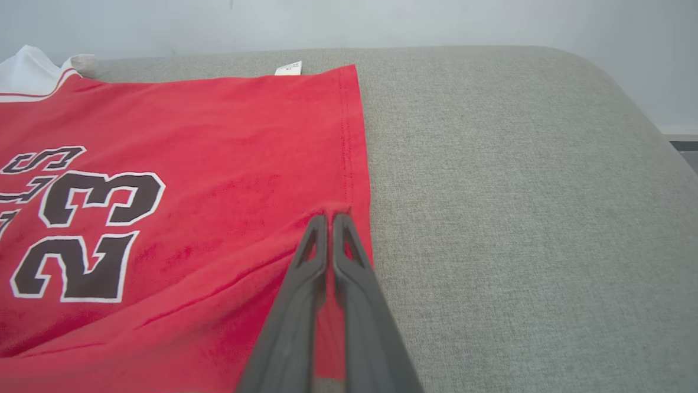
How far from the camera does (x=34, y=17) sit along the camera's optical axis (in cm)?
41.4

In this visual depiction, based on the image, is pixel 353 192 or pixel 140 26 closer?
pixel 353 192

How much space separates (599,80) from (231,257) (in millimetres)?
415

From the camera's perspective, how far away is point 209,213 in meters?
0.192

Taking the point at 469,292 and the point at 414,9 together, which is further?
the point at 414,9

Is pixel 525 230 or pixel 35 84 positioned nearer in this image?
pixel 525 230

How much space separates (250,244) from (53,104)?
255 mm

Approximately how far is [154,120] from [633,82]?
0.773m

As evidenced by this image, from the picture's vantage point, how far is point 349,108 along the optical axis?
251 millimetres

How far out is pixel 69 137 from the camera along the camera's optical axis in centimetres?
23.3

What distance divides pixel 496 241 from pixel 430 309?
67mm

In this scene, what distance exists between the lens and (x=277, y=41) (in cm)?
47.2

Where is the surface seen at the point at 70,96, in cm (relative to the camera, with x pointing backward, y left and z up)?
(-26.0, 26.0, 9.5)

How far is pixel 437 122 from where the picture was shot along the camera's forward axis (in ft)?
0.834

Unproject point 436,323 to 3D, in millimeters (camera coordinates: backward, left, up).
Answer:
(-160, -49, -72)

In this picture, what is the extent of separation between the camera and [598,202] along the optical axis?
0.700 feet

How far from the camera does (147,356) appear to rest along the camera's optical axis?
14.0cm
